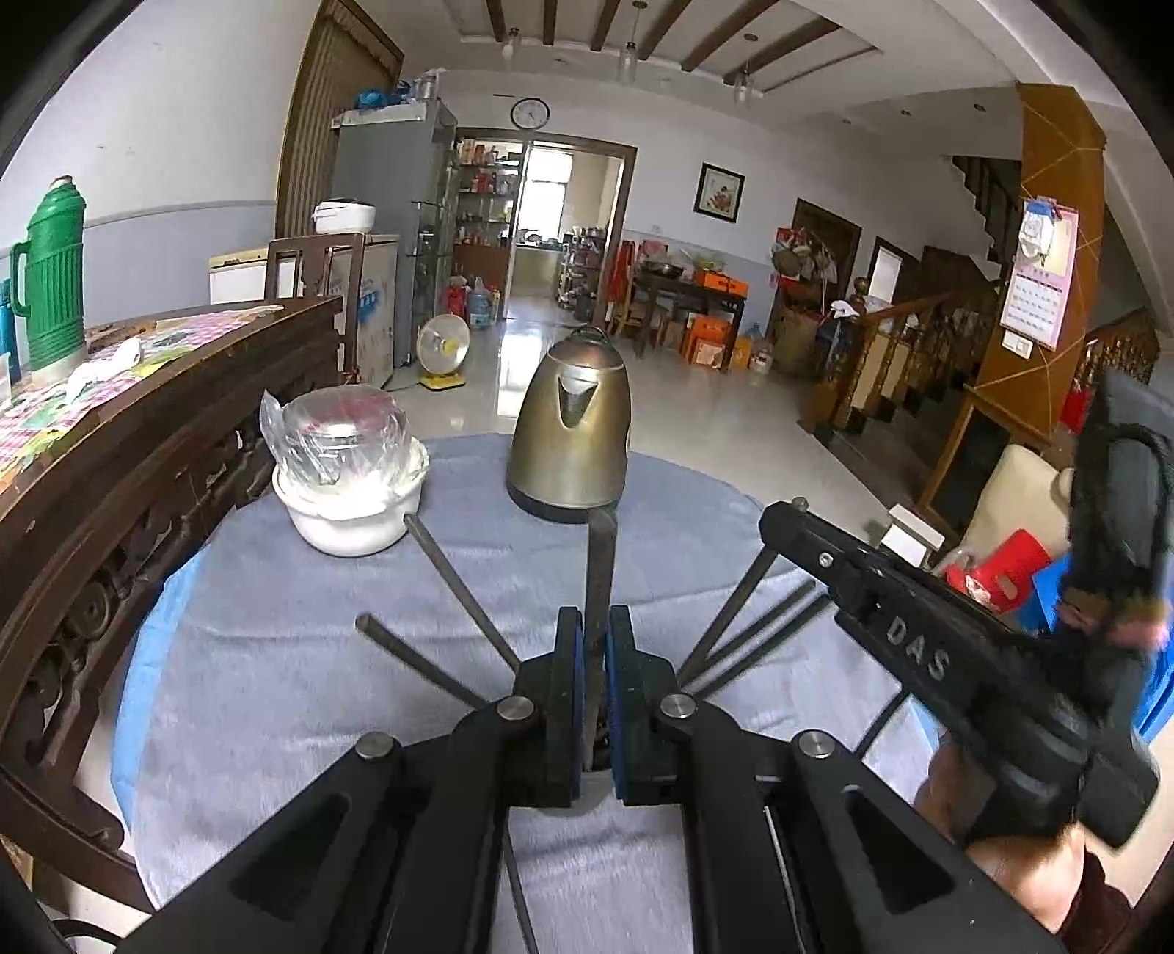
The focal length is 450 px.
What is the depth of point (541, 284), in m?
4.553
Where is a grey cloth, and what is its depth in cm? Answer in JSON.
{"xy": [271, 680], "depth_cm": 29.7}
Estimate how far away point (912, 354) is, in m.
2.536
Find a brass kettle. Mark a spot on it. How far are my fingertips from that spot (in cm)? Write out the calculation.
Where the fingertips would meet: pixel (585, 621), depth ≈ 13.1 cm
Brass kettle: pixel (569, 452), depth ≈ 51.8 cm
Forward = object depth − fingertip depth = 51.8 − 13.1 = 38.7 cm
Right of the fingertips ≈ -1.9 cm
Down from the fingertips ≈ -9.4 cm
Straight-line distance = √(forward² + right² + down²) = √(38.7² + (-1.9)² + (-9.4)²) = 39.9 cm
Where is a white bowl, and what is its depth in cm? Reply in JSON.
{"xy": [365, 534], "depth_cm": 42.2}
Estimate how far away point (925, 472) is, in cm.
209.8
